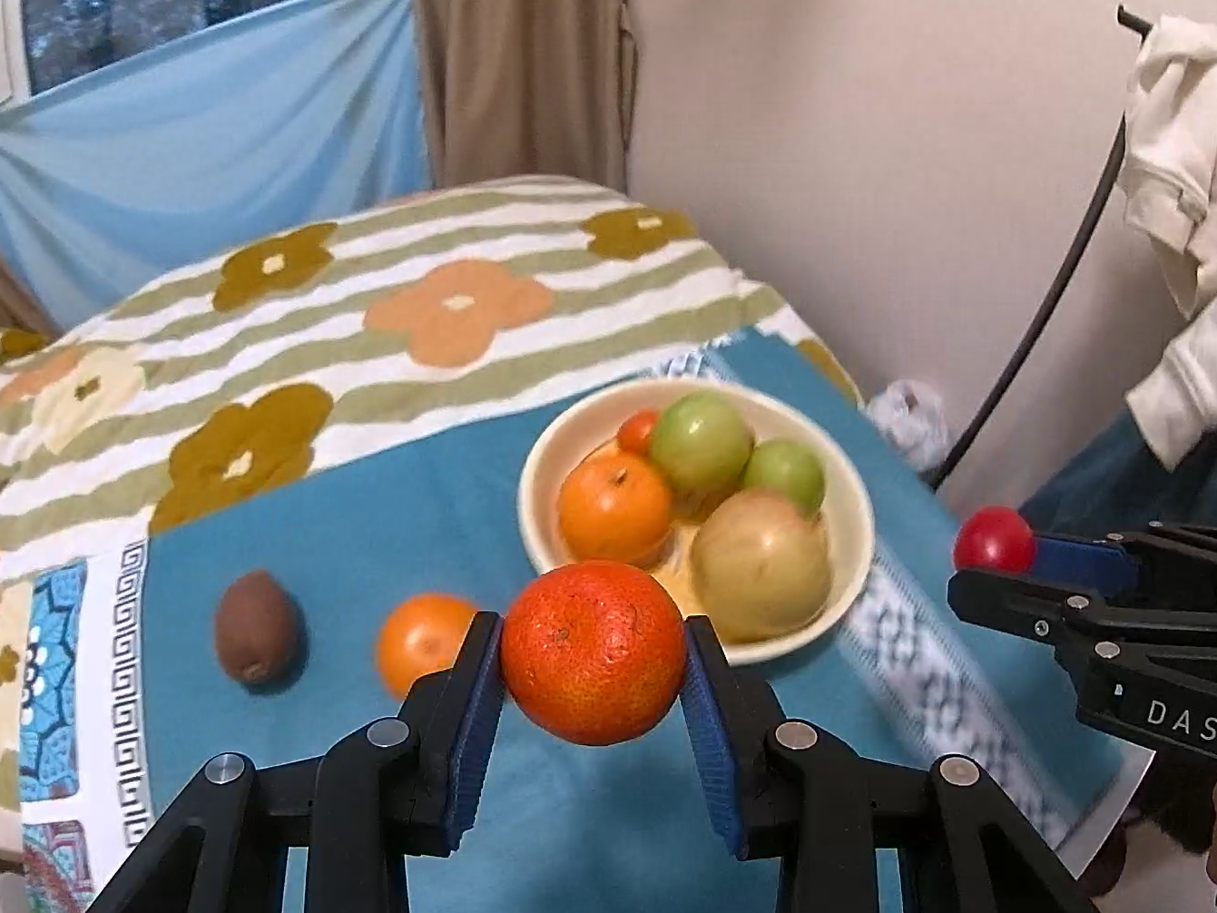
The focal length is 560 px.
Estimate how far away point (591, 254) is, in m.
0.92
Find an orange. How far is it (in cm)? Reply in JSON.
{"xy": [594, 650], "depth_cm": 9.8}
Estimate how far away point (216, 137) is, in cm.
94.0
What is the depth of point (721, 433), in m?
0.29
